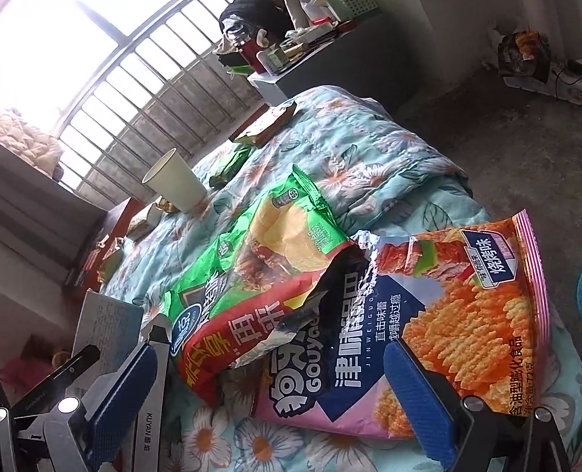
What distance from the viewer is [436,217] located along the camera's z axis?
0.672 feet

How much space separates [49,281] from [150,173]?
4.107ft

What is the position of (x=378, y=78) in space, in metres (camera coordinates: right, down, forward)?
(0.364, -0.647, 1.020)

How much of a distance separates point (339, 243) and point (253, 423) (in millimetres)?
153

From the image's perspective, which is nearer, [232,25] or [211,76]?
[232,25]

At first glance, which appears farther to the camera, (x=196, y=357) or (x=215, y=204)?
(x=215, y=204)

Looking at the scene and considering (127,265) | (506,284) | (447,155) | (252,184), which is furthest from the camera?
(447,155)

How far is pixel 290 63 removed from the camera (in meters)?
0.941

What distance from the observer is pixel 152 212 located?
1.600 feet

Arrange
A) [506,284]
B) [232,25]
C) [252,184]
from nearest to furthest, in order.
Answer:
[506,284] < [252,184] < [232,25]

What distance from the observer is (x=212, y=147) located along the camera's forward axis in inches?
82.20

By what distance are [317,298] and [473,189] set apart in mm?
777

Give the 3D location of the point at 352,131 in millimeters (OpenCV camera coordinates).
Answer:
(71, -119, 310)

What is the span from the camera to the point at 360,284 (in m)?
0.192

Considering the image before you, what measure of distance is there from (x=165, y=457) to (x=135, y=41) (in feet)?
7.769

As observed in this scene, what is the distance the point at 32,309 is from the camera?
89.7 cm

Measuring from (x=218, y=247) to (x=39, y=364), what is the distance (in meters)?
1.427

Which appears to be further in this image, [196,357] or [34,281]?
[34,281]

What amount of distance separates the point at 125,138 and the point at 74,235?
1107 millimetres

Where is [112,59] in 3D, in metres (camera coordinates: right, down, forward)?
(-1.279, -1.377, 1.560)

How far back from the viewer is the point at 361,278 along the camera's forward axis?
19.4 cm

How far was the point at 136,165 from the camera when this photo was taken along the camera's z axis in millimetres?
2154

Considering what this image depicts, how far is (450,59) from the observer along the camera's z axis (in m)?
0.934
